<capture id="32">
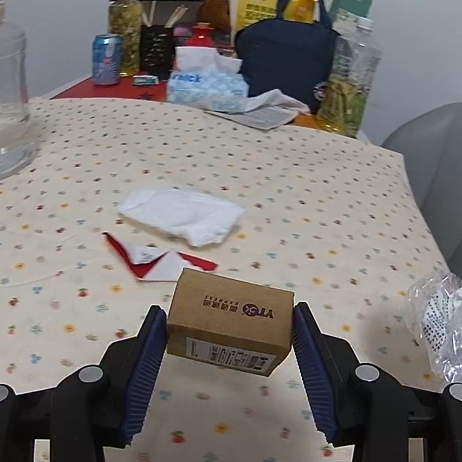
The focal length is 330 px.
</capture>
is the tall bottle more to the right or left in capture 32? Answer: right
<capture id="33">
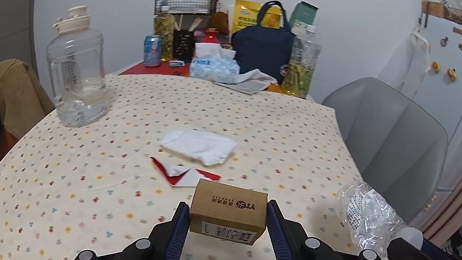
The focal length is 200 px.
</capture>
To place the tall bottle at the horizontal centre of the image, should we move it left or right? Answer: left
